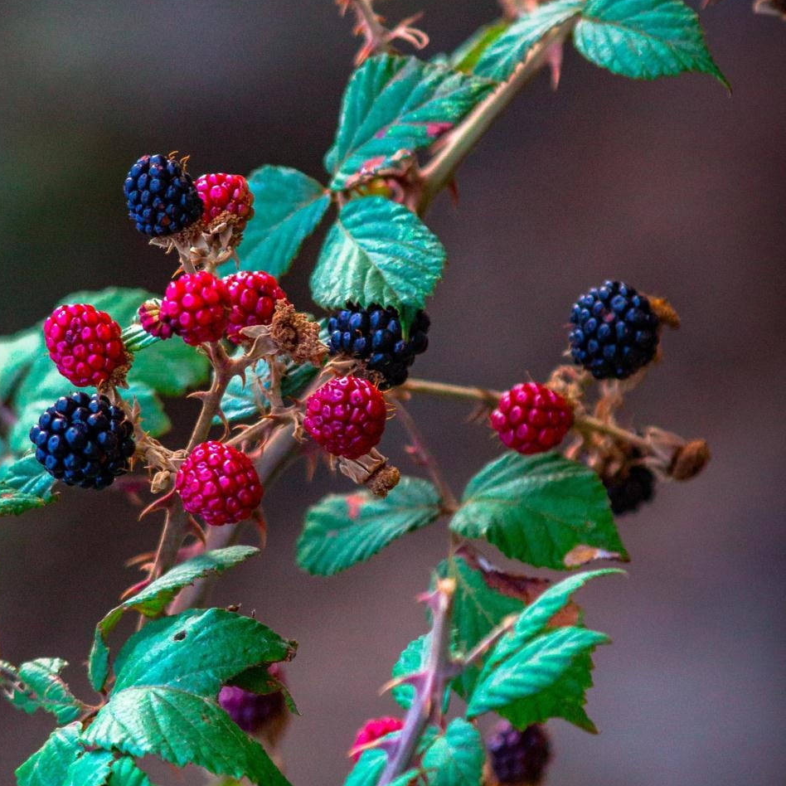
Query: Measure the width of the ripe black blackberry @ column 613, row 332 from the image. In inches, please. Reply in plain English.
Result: I'd say 0.6 in.
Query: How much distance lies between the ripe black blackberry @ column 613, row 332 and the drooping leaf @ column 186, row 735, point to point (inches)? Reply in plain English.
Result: The distance is about 4.0 in.
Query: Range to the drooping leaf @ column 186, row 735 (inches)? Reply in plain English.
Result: Maybe 10.0 in.
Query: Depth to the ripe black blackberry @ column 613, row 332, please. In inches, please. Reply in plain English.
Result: The ripe black blackberry @ column 613, row 332 sits about 11.7 in away.
